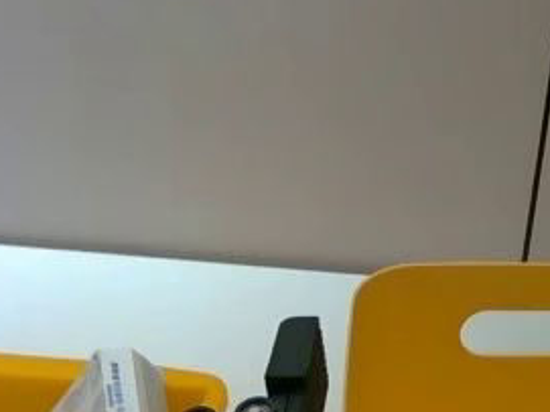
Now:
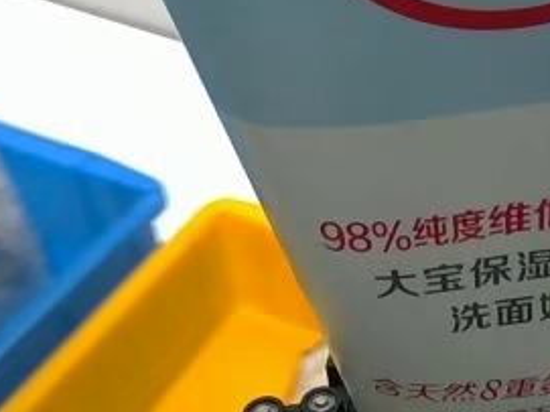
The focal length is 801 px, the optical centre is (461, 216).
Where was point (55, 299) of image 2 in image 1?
out of view
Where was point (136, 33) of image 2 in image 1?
out of view
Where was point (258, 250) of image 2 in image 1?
out of view
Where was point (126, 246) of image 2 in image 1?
out of view
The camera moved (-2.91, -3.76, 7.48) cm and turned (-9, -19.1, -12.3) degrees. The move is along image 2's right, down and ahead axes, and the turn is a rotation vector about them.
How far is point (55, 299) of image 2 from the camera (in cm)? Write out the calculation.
Match in image 1: out of view, so can't triangulate
Depth by eye ≈ 33.6 cm
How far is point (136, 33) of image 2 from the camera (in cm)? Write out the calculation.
Match in image 1: out of view, so can't triangulate
Depth by eye ≈ 60.5 cm
